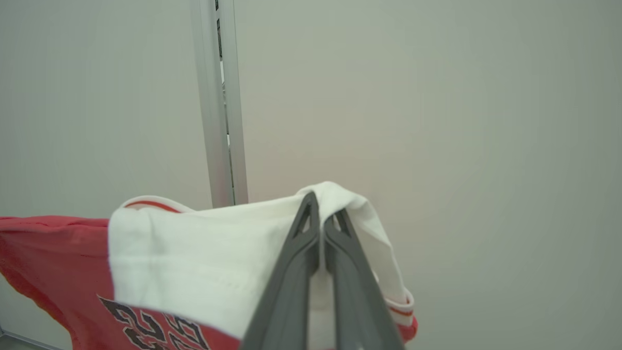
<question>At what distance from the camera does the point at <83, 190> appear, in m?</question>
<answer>0.553</answer>
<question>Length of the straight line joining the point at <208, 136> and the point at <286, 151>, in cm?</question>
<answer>14.9</answer>
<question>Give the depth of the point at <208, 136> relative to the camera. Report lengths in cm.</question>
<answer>46.6</answer>
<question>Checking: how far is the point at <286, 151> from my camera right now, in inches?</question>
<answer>17.4</answer>
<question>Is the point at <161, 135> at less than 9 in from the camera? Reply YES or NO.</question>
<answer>NO</answer>
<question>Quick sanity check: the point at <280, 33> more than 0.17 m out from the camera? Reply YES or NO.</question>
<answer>YES</answer>
